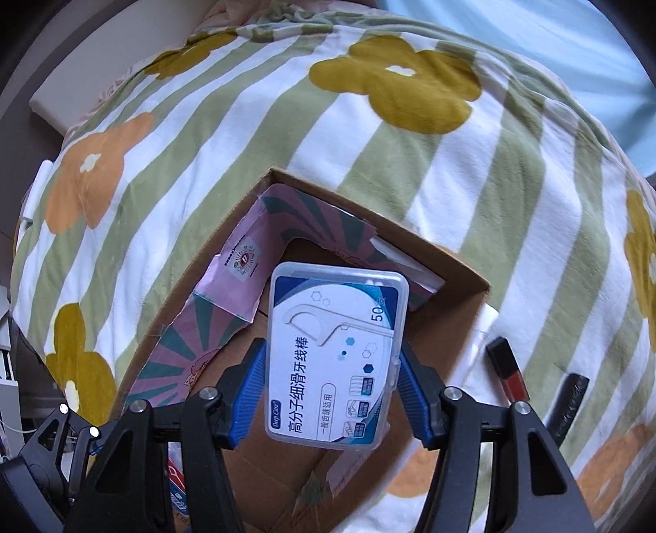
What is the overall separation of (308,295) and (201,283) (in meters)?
0.095

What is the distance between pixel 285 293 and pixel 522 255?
0.250m

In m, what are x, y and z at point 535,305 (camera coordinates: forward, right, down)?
(0.198, 0.220, 0.029)

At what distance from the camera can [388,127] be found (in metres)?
0.249

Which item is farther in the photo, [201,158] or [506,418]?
[201,158]

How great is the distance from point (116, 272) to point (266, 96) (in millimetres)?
322

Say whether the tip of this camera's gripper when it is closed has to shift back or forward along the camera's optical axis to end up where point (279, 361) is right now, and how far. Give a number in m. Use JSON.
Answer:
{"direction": "back", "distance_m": 0.028}

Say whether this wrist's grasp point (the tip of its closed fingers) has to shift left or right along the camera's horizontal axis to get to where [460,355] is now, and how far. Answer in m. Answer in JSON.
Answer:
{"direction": "right", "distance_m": 0.073}

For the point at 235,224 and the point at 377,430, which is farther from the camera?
the point at 235,224

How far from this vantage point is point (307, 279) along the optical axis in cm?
10.2

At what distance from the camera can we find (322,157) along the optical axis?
25.0 cm

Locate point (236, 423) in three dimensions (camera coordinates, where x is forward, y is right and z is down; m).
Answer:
(0.067, -0.029, 0.047)

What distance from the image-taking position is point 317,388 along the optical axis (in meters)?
0.099

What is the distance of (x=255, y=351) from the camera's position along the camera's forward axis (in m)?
0.100

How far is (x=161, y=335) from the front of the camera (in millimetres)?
142

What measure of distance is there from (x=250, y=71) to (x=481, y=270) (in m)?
0.488

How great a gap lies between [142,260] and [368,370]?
29.6 cm

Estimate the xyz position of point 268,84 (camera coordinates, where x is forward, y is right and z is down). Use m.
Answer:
(0.292, -0.091, -0.297)

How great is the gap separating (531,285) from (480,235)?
0.081 metres

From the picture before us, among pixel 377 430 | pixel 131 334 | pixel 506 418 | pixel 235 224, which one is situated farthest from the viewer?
pixel 131 334

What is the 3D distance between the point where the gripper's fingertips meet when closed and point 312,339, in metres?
0.032

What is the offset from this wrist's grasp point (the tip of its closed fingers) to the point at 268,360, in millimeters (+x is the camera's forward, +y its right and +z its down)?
(-27, -27, -1)

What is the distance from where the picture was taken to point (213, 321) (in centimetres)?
18.4

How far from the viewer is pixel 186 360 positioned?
0.596ft

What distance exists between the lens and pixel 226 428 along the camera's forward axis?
0.206ft

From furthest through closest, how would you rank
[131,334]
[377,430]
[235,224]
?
[131,334] > [235,224] > [377,430]

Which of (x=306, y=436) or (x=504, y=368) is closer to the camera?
(x=306, y=436)
